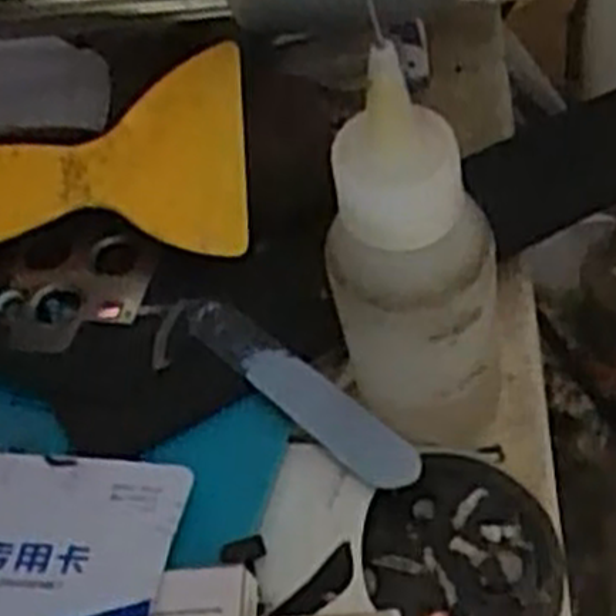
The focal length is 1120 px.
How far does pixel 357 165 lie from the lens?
0.21 m

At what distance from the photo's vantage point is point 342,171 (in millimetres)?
209

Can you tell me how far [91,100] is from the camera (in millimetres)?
344

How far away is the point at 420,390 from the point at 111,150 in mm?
108

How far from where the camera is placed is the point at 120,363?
0.920 feet

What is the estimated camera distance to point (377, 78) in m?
0.19

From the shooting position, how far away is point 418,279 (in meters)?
0.22

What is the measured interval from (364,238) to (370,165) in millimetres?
18

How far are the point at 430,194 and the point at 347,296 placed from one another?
0.03 m

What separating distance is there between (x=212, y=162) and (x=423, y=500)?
0.319ft

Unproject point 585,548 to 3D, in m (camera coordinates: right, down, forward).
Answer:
(0.100, 0.087, 0.398)

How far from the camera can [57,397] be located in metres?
0.28

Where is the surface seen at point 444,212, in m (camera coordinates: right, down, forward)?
(0.026, -0.018, 0.212)

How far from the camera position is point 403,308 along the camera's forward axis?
0.740ft

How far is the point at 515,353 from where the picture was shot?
288 millimetres

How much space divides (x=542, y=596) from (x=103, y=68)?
0.20 metres

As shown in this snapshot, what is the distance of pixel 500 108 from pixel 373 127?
0.17 meters

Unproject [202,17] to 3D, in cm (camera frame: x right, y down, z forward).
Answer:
(-2.7, -7.5, 29.7)
